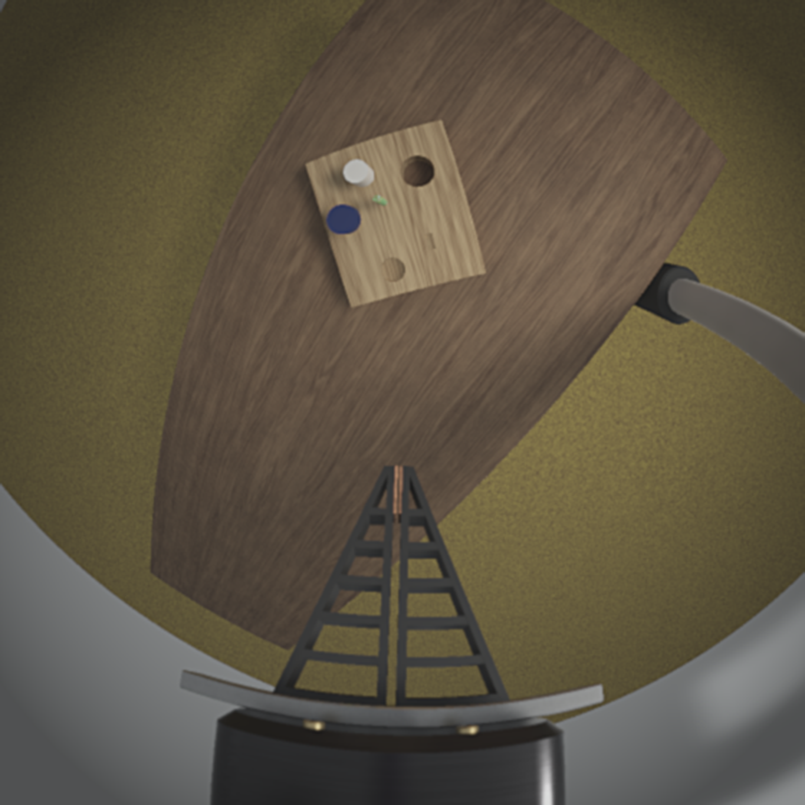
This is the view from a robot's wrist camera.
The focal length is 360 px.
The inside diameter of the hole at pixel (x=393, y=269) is 3.1 cm.
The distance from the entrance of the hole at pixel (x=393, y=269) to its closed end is 1.1 cm.
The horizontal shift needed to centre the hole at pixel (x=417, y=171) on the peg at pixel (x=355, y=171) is 6.8 cm.
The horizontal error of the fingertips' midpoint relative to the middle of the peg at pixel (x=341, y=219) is 15.1 cm.
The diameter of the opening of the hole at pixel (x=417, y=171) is 4.2 cm.
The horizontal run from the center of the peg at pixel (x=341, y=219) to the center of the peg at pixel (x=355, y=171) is 6.0 cm.
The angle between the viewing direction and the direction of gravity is 27 deg.
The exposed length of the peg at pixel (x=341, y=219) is 2.3 cm.
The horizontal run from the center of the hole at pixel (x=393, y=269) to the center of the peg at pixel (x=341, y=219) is 8.8 cm.
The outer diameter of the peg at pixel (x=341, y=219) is 3.8 cm.
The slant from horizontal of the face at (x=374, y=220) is 0 deg.
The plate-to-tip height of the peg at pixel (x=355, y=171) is 3.8 cm.
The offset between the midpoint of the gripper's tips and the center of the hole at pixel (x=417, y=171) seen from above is 16.7 cm.
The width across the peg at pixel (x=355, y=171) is 2.8 cm.
